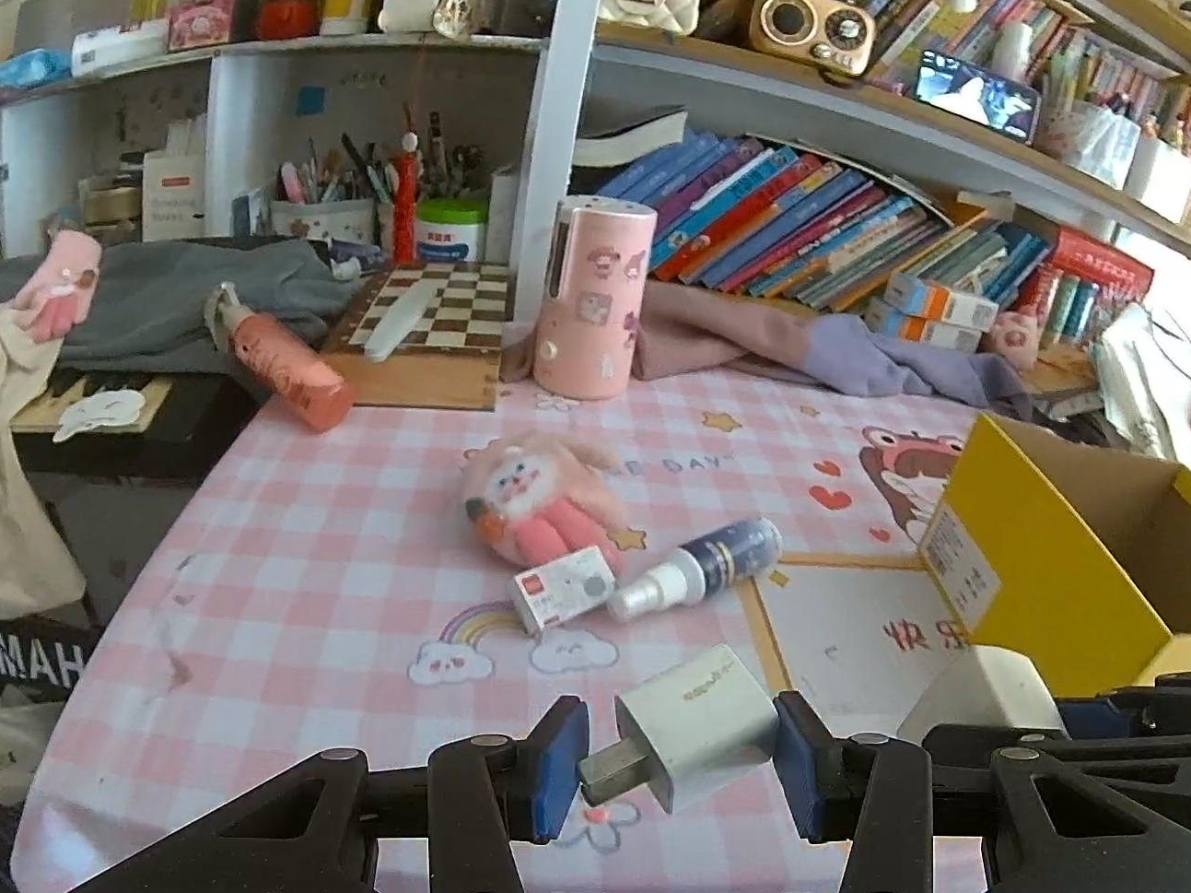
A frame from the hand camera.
**Question:** Which one is more distant from the lens: the pink cylinder at (601, 237) or the white charger plug at (699, 723)?
**Answer:** Farther: the pink cylinder

**Question:** What would you say the width of the small white box at (577, 582) is, in cm?
**Answer:** It's about 3.1 cm across.

**Question:** Taking depth into account, what's the distance between the plush toy at (535, 491) and the yellow cardboard box at (1108, 566), in cm?
**Answer:** My estimate is 30.3 cm.

